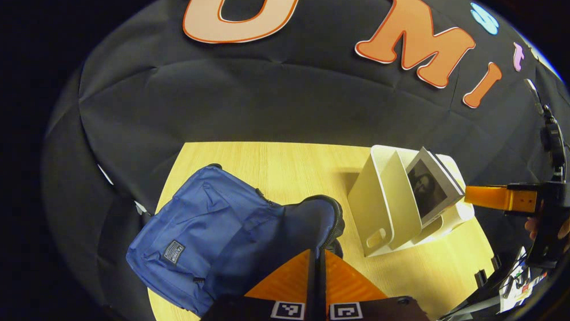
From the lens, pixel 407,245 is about 351 millimeters away.
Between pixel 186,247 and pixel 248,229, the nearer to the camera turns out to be pixel 186,247.
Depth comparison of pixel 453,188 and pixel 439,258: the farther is pixel 439,258.
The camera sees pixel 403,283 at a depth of 270 millimeters.
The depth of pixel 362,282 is 76 millimeters.
